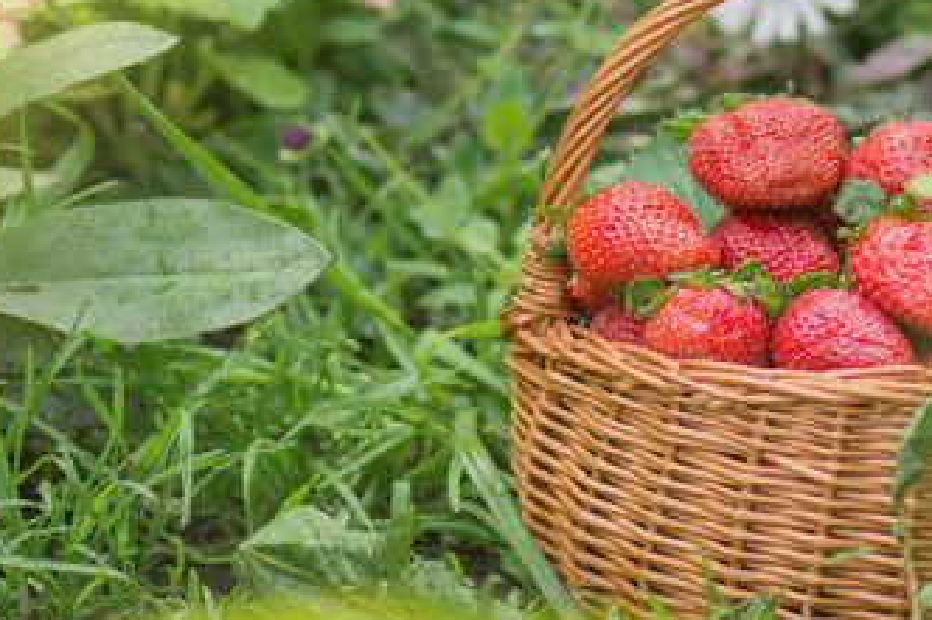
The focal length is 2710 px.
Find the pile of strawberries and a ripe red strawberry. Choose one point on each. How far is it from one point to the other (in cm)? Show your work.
Pile of strawberries: at (849, 253), depth ~ 71.2 cm
Ripe red strawberry: at (767, 155), depth ~ 72.4 cm
Offset in the image plane ~ 3.4 cm
Depth offset = 72.4 - 71.2 = 1.2 cm
Total distance = sqrt(offset in the image plane**2 + depth offset**2) = sqrt(3.4**2 + 1.2**2) = 3.6 cm
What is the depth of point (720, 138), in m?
0.729
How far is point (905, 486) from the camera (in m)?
0.661
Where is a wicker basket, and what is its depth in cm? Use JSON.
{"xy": [837, 436], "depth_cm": 67.2}
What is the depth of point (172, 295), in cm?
77.3
